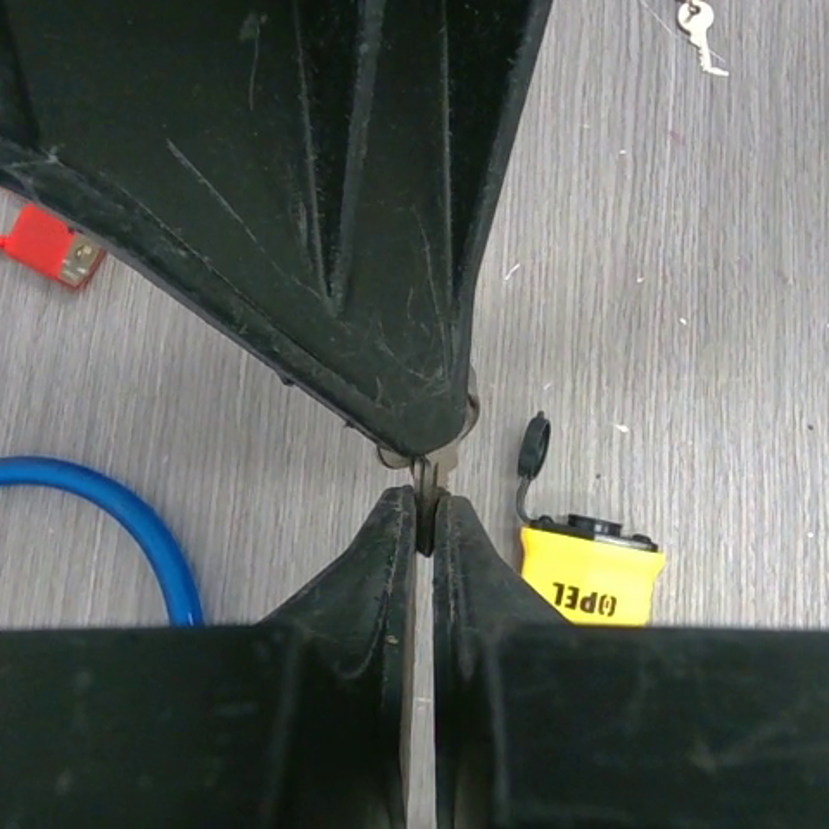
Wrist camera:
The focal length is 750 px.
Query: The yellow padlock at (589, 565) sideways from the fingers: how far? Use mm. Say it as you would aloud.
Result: Fifty-six millimetres right.
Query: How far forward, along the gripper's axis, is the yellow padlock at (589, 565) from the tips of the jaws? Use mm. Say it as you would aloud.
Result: Forty-two millimetres.
